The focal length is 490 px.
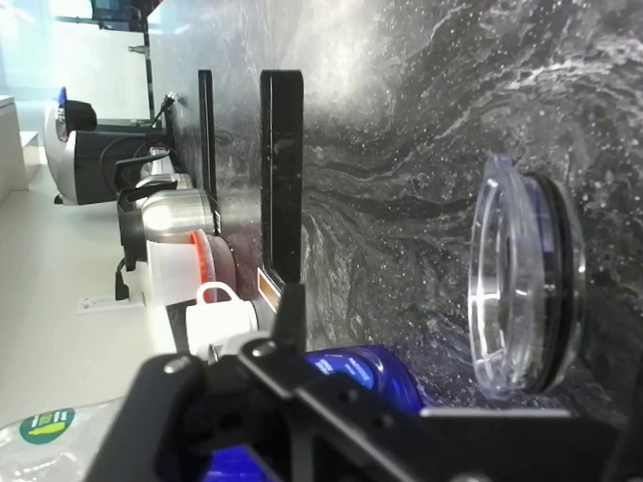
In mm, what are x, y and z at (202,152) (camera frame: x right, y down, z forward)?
(-236, -177, 998)

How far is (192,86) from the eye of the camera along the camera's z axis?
40.37 inches

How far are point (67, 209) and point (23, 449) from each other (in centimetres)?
141.5

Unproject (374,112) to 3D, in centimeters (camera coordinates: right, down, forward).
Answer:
(3.6, -8.6, 32.7)

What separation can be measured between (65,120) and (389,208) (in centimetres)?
127.6

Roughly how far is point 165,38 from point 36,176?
83.6 centimetres

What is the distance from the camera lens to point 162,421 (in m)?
0.09

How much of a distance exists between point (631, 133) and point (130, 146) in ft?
4.49

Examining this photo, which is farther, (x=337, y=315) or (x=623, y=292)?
(x=337, y=315)

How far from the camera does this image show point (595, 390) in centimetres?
18.3

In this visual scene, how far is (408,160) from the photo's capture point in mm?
294

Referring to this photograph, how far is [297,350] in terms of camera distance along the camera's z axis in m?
0.12

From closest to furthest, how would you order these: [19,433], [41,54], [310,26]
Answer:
1. [19,433]
2. [310,26]
3. [41,54]

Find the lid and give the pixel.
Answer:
[524,288]

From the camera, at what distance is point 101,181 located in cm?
140.1

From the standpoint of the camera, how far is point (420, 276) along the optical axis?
29.4cm

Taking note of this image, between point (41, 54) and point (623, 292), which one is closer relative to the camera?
point (623, 292)

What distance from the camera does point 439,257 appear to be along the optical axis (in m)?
0.27
